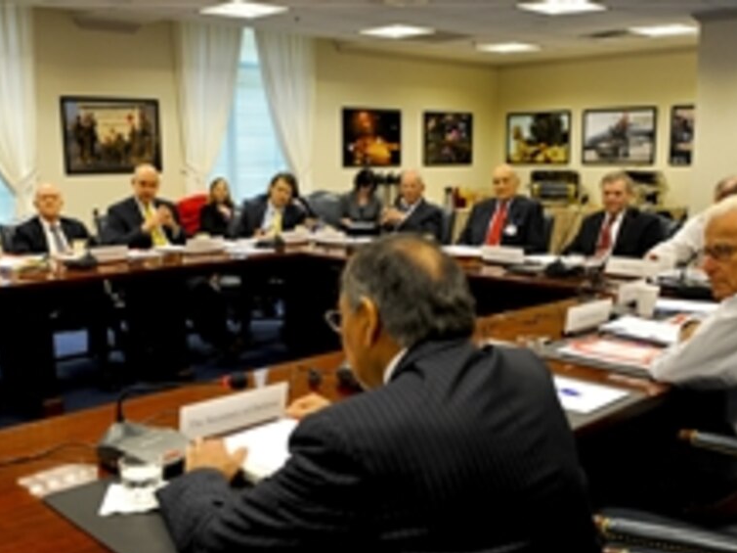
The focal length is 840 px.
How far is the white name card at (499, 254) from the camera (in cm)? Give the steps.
Endpoints: (481, 252), (525, 257)
Real size ≈ 24.7 cm
Size in the image = √((525 − 481)² + (257 − 252)²) = 44 px
Depth = focal length × real size ÷ size in the image = 840 × 24.7 ÷ 44 = 471.5 cm
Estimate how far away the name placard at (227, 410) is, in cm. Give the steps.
Endpoints: (178, 426), (287, 399)
Real size ≈ 24.5 cm
Size in the image = √((287 − 178)² + (426 − 399)²) = 112 px
Depth = focal length × real size ÷ size in the image = 840 × 24.5 ÷ 112 = 183.8 cm
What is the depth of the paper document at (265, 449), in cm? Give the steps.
Endpoints: (226, 446), (298, 423)
Real size ≈ 15.4 cm
Size in the image = √((298 − 226)² + (446 − 423)²) = 76 px
Depth = focal length × real size ÷ size in the image = 840 × 15.4 ÷ 76 = 170.2 cm
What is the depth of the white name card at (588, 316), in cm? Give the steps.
Endpoints: (564, 323), (613, 308)
Real size ≈ 17.5 cm
Size in the image = √((613 − 564)² + (323 − 308)²) = 51 px
Depth = focal length × real size ÷ size in the image = 840 × 17.5 ÷ 51 = 288.2 cm
